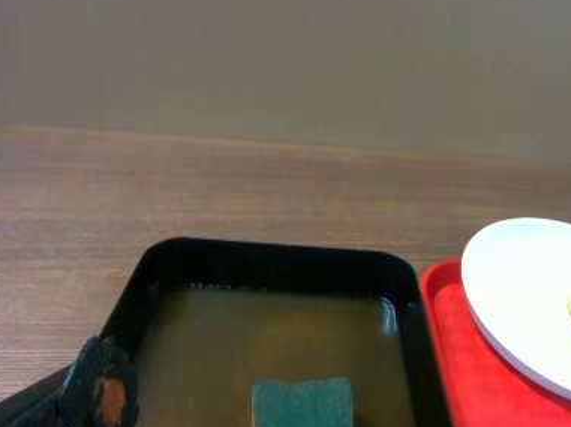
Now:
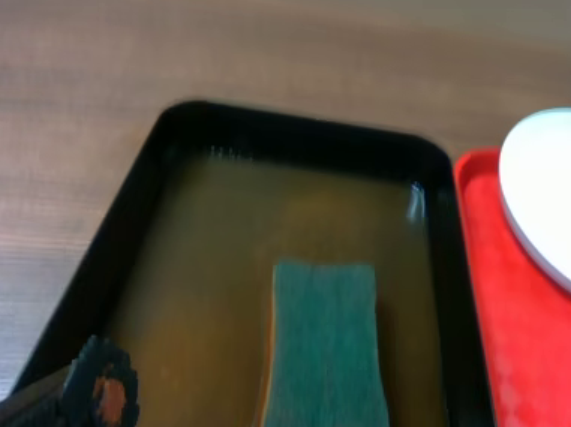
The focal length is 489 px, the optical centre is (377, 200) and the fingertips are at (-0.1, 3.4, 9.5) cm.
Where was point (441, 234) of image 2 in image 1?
[411, 343]
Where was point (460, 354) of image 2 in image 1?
out of view
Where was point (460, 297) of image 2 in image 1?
[435, 402]
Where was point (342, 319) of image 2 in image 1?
out of view
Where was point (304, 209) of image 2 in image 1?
[282, 332]
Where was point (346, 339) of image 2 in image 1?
out of view
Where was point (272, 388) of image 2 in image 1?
out of view
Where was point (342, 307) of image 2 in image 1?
[320, 421]
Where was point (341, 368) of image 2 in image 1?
out of view
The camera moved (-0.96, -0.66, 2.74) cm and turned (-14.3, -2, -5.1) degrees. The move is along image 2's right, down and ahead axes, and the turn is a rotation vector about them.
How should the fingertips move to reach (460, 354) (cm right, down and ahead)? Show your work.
Same point in image 1: out of view, so can't triangulate
Depth ~ 24.5 cm
Right of the camera = (x - centre x) * depth / focal length = (460 - 377) * 24.5 / 489 = 4.2 cm
Down from the camera = (y - centre y) * depth / focal length = (354 - 200) * 24.5 / 489 = 7.7 cm
From the fingertips = (right, down, depth) - fingertips = (4.2, 7.7, 24.5) - (-0.1, 3.4, 9.5) = (4.3, 4.3, 15.0) cm
Between the fingers? no
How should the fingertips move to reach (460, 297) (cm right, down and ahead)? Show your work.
Same point in image 1: (435, 402)
Lens distortion: small
Corrected for the turn = (435, 402) rotated by (14.3, 2, 5.1) degrees = (436, 275)
Shift in x = 436 - 460 = -24 px
Pixels from centre = 436 - 377 = 59 px
Depth = (focal length * move right - pixels from centre * move ahead) / shift = (489 * (-0.96) - 59 * 2.74) / (-24) = (-469.44 - 161.66) / (-24) = -631.1 / (-24) = 26.3 cm
Right of the camera = (x - centre x) * depth / focal length = (460 - 377) * 26.3 / 489 = 4.5 cm
Down from the camera = (y - centre y) * depth / focal length = (297 - 200) * 26.3 / 489 = 5.2 cm
From the fingertips = (right, down, depth) - fingertips = (4.5, 5.2, 26.3) - (-0.1, 3.4, 9.5) = (4.6, 1.8, 16.8) cm
Between the fingers? no
